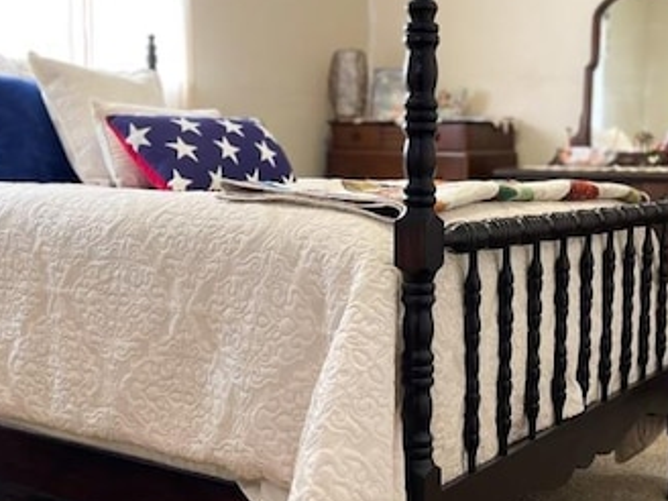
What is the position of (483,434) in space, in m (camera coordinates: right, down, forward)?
(0.26, 0.31, 1.65)

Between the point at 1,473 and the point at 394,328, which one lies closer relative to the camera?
the point at 394,328

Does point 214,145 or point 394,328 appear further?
point 214,145

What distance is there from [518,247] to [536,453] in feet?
1.26

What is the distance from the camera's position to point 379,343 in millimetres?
1371

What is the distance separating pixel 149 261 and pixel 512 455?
0.71m

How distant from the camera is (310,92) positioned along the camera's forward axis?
4298mm

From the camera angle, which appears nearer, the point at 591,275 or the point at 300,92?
the point at 591,275

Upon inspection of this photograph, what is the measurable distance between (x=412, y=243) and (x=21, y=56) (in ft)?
6.84

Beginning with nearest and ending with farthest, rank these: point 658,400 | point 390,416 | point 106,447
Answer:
point 390,416 → point 106,447 → point 658,400

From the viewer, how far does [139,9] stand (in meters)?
3.48

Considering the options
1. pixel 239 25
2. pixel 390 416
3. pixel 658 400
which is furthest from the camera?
pixel 239 25

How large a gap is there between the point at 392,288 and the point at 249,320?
25 centimetres

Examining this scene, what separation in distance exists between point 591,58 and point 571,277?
7.24ft

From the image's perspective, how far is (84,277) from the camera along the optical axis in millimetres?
1739

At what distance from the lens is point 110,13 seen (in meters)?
3.37

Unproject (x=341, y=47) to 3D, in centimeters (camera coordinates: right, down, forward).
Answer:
(3, -91, 444)

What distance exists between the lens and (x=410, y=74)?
138 cm

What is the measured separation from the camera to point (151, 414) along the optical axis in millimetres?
1634

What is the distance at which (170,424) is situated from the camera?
1.61 m

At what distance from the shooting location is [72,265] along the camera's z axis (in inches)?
69.4

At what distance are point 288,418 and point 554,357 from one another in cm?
64

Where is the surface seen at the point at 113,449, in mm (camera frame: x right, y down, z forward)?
(-390, 352, 1747)
